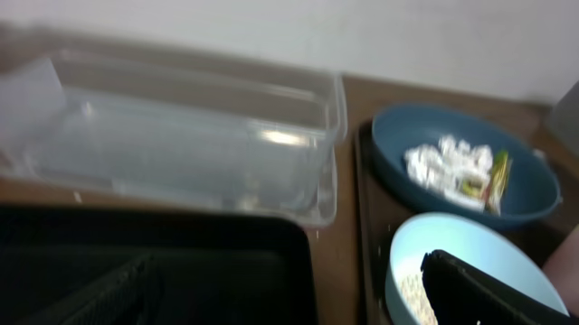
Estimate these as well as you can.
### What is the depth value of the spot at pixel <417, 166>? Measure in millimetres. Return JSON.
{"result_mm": 346}

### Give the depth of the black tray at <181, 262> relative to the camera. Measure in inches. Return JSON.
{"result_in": 9.2}

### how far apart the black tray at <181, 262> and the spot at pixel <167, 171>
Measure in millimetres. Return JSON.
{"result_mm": 108}

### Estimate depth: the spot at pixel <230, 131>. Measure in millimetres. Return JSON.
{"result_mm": 371}

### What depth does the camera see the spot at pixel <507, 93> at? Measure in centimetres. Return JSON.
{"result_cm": 60.4}

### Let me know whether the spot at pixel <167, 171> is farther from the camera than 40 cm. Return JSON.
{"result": false}

